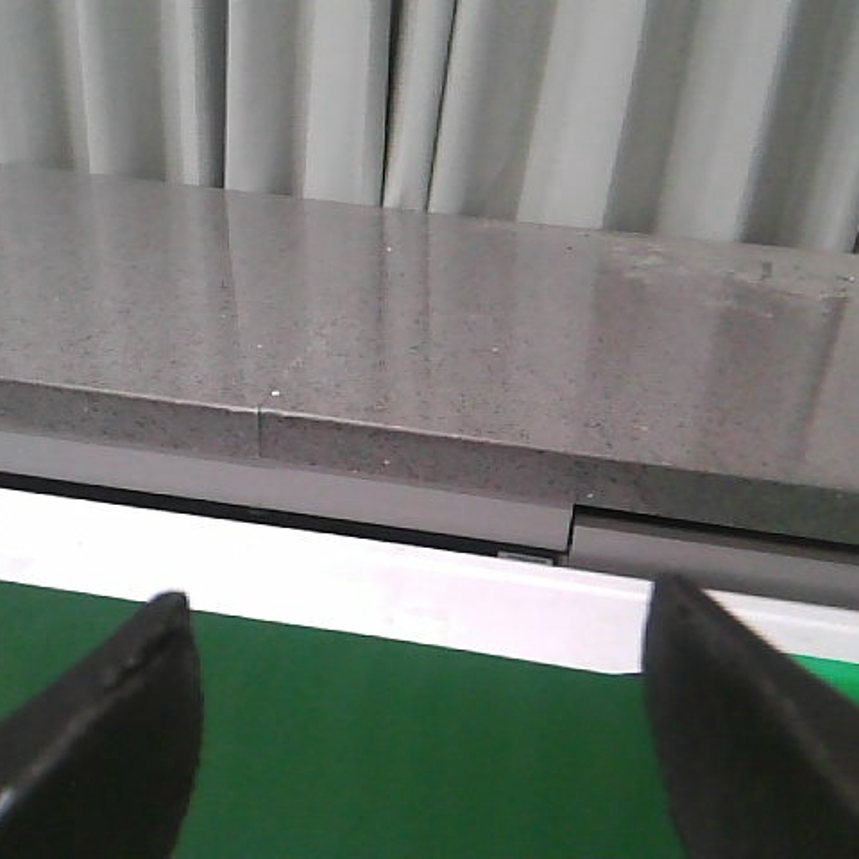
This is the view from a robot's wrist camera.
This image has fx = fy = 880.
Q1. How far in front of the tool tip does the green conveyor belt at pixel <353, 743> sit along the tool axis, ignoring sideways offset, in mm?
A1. 211

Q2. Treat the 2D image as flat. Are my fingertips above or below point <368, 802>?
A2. above

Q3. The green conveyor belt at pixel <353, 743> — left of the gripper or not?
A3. yes

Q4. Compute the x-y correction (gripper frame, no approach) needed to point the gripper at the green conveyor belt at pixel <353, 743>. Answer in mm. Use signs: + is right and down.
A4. (-31, 200)

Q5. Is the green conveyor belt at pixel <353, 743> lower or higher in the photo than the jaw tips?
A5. lower

